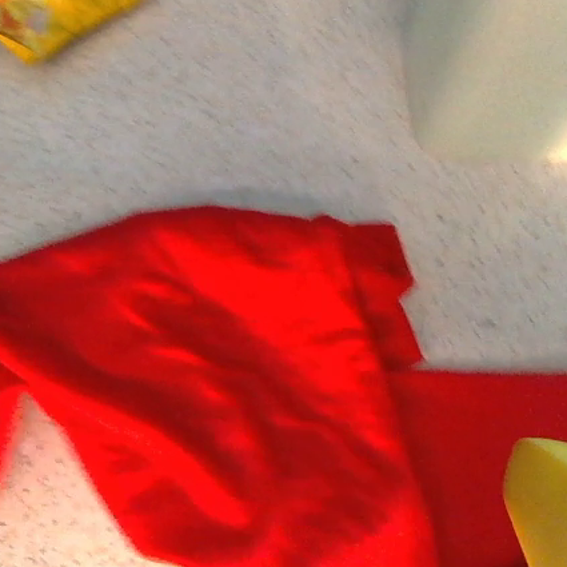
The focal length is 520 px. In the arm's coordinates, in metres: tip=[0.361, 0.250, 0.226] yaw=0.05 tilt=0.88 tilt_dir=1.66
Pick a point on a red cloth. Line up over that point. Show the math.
Red cloth: at (216, 352)
Going straight down, the gripper lands at: (262, 492)
Offset right in the picture ≈ -0.022 m
Offset up in the picture ≈ 0.066 m
Picture right, in the arm's axes = (cos(yaw), sin(yaw)) = (cos(0.05), sin(0.05)) = (0.999, 0.050)
Picture up, in the arm's axes = (-sin(yaw), cos(yaw)) = (-0.050, 0.999)
Move = offset right × picture right + offset up × picture up = -0.022 × (0.999, 0.050) + 0.066 × (-0.050, 0.999) = (-0.025, 0.065) m
Goal = tip + move = (0.361, 0.250) + (-0.025, 0.065) = (0.336, 0.315) m
Distance to move = √((-0.025)² + 0.065²) = 0.070 m
Lined up before the move (within 0.02 m)? 0.070 ≥ 0.02, so no
